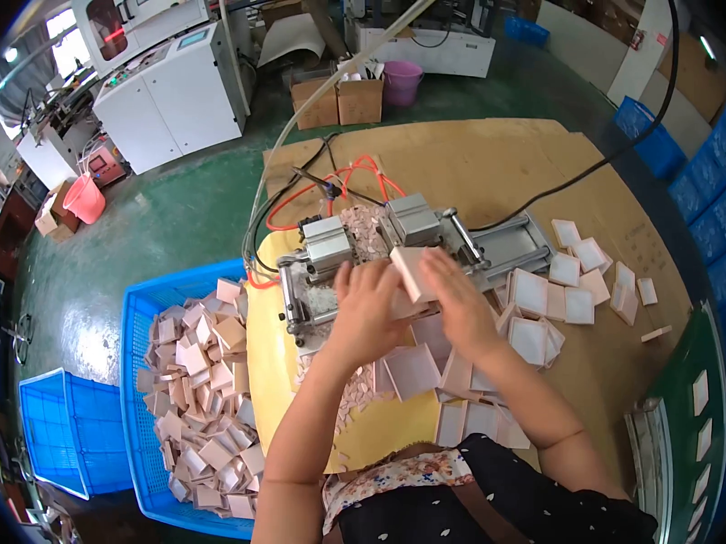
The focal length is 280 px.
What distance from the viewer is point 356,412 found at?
0.439m

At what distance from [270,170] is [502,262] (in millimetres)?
598

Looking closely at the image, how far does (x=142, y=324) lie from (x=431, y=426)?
3.204 ft

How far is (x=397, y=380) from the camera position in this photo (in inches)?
17.74

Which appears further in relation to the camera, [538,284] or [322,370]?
[538,284]

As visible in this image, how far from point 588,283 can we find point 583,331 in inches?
4.37

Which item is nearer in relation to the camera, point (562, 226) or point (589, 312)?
point (589, 312)

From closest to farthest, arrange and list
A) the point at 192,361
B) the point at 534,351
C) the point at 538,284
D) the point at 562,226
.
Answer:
1. the point at 534,351
2. the point at 538,284
3. the point at 562,226
4. the point at 192,361

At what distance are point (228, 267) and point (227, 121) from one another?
1.292 meters

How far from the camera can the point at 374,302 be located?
33.0 cm

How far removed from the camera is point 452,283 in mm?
330

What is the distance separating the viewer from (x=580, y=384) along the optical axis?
413 millimetres

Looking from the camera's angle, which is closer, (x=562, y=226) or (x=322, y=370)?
(x=322, y=370)

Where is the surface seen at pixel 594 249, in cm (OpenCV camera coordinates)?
(58.2, -6.0, 52.0)

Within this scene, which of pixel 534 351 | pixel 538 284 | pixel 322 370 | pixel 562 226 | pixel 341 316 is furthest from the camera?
pixel 562 226

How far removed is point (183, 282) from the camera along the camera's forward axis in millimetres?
773

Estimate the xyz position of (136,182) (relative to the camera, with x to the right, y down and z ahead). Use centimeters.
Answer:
(-180.5, -72.3, 158.6)

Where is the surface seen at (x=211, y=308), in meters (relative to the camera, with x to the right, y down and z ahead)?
(-0.481, 0.112, 0.786)

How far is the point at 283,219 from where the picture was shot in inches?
23.97

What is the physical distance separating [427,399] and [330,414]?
0.200m

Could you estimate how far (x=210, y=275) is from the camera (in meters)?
0.787

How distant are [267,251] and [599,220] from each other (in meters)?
0.925

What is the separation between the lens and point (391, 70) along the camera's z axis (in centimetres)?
162.2
